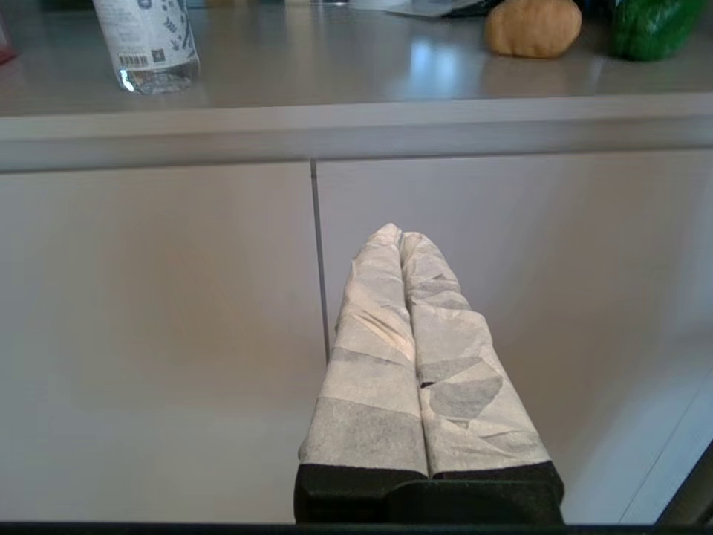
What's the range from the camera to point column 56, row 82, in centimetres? 42.8
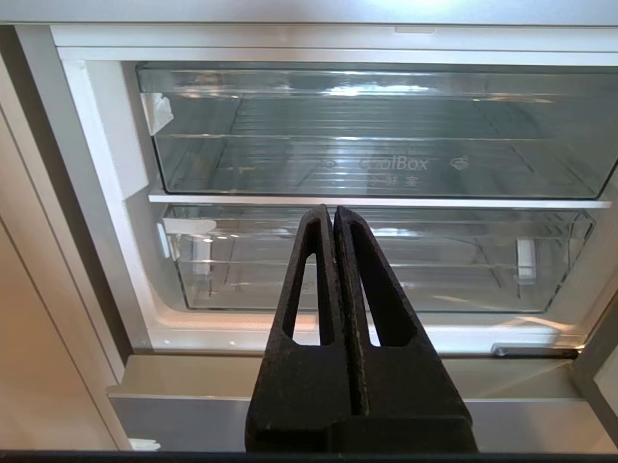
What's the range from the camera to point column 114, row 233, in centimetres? 40.9
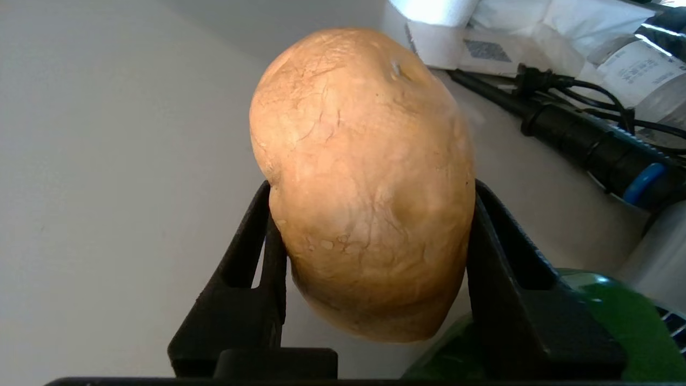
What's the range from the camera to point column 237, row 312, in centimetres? 6.6
